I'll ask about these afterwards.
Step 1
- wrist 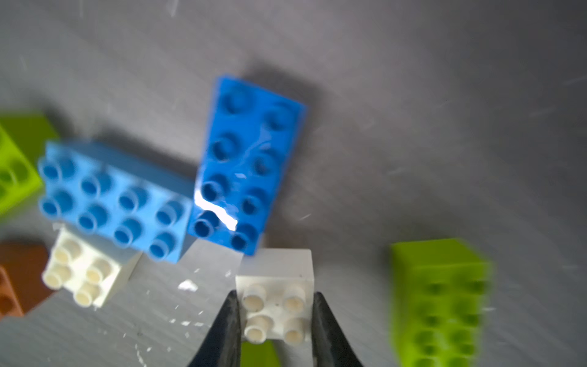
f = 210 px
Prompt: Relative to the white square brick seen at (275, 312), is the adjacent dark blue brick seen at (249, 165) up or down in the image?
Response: up

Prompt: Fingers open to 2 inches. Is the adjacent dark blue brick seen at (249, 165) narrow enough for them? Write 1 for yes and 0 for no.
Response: 1

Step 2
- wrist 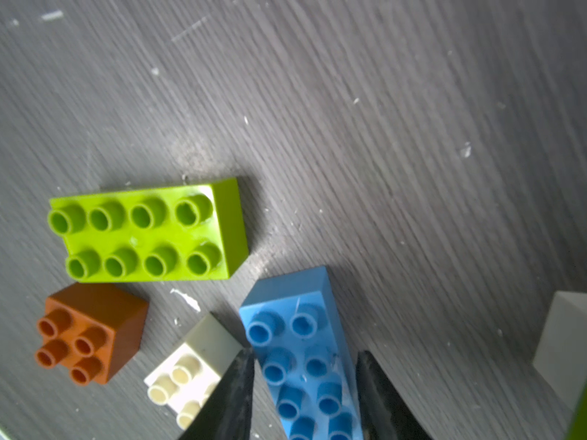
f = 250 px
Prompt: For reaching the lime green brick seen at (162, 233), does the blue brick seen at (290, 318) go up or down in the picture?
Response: up

